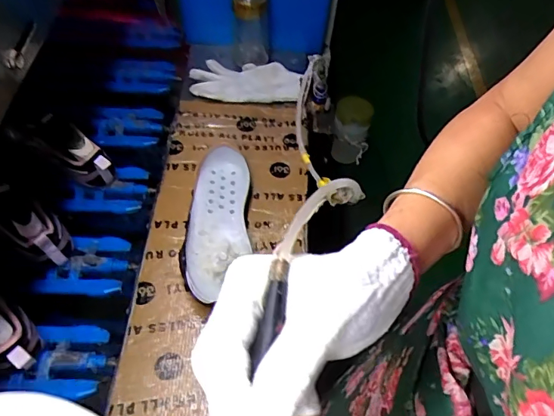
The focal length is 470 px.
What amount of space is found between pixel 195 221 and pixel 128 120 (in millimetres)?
265

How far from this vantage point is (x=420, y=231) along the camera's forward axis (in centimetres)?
30.4

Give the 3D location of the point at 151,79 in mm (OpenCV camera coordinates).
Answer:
(-231, -238, 878)

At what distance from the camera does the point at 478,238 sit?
258mm

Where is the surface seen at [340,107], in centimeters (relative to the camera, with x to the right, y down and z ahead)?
(12.0, -18.9, 87.9)

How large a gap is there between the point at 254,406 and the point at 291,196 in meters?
0.531

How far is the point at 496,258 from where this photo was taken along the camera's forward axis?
234 mm

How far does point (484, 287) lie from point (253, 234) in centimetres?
46.5

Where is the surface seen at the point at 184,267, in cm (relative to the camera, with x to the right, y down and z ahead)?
(-11.9, 7.7, 61.6)

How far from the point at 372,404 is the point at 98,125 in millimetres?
632

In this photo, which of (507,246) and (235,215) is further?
(235,215)

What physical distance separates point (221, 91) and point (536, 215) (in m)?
0.684

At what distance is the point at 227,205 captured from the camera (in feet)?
2.262

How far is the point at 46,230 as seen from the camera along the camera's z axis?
0.602 m

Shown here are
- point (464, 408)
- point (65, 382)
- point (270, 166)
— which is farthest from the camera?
point (270, 166)

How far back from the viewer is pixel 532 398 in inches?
7.93

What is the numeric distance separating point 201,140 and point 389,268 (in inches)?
21.91

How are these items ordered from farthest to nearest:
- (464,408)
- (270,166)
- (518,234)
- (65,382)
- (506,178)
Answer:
(270,166) > (65,382) > (464,408) > (506,178) > (518,234)

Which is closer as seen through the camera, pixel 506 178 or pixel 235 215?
pixel 506 178

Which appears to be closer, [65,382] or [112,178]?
[65,382]

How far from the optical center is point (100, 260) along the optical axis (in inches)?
26.08

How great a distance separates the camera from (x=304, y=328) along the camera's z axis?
0.234m

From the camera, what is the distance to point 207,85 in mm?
827
